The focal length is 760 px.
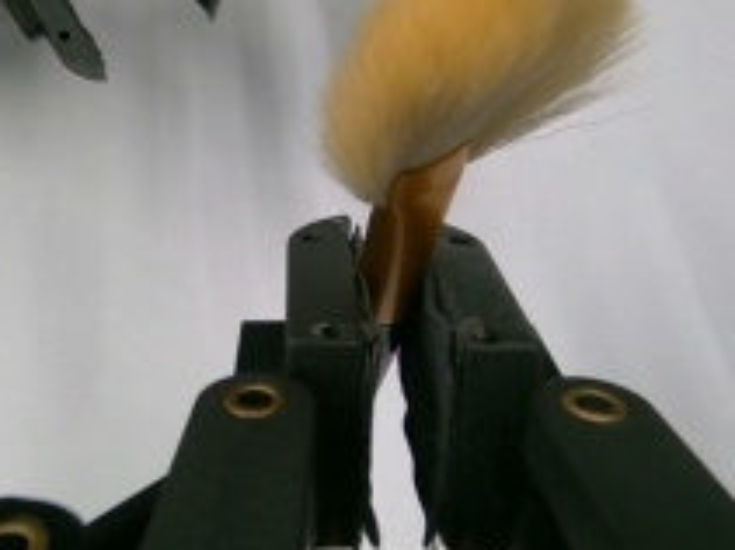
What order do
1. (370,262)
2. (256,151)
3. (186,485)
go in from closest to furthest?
(186,485), (370,262), (256,151)

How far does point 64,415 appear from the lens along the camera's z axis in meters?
0.265

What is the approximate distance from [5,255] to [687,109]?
27.1 cm

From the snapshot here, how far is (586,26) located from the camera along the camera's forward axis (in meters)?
0.082

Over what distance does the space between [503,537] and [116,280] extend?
9.17 inches

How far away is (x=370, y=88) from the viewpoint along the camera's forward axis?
0.085 m

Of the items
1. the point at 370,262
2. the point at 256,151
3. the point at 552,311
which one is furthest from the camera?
the point at 256,151

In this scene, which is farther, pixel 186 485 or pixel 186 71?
pixel 186 71

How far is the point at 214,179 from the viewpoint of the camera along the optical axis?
30.0cm

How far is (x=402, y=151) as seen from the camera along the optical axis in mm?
86

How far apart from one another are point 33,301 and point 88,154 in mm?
68

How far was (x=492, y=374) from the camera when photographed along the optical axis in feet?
0.256

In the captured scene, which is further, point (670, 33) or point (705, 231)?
point (670, 33)

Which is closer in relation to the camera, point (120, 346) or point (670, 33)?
point (120, 346)

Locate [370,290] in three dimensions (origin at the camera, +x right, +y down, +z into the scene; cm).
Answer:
(0.0, 0.2, 10.0)

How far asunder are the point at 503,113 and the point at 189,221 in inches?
8.87

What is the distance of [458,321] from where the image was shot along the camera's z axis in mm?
83

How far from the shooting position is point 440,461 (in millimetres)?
82

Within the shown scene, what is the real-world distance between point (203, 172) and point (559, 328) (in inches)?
5.86

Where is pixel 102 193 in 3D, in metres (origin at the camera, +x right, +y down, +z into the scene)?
(-0.110, -0.034, 0.303)

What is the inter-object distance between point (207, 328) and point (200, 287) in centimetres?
1.7

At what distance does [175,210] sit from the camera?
0.295m

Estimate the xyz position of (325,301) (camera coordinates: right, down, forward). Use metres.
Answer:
(-0.005, 0.003, 0.089)
